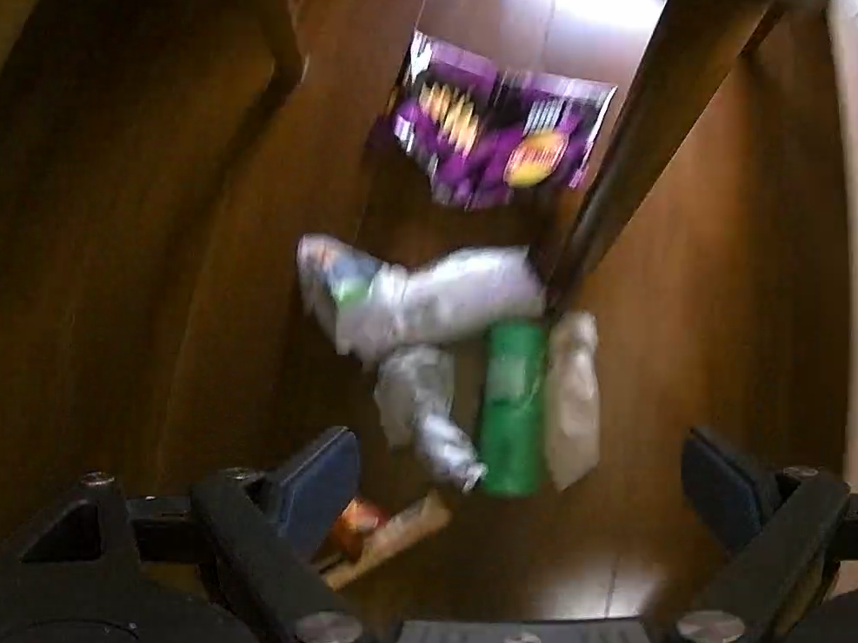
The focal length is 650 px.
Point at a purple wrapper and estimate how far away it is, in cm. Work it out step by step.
Location: (491, 132)
Endpoints: (389, 106), (586, 160)
Size in pixels = sqrt((586 - 389)**2 + (160 - 106)**2) = 204 px
Physical size ~ 18.5 cm
Depth = focal length * physical size / size in pixels = 650 * 18.5 / 204 = 58.9 cm
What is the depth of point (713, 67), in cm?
27.0
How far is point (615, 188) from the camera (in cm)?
40.4
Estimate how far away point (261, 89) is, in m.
0.614
